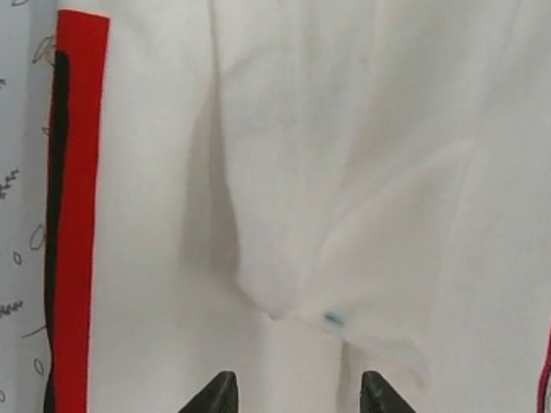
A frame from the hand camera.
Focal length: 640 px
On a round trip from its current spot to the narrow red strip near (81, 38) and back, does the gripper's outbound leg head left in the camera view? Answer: yes
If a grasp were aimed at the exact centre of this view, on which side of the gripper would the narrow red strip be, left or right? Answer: left
